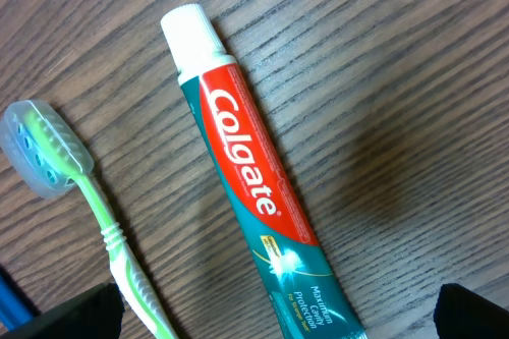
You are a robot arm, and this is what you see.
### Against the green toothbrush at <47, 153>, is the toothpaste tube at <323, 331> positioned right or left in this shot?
Right

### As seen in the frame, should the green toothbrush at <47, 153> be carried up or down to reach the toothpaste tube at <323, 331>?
Down

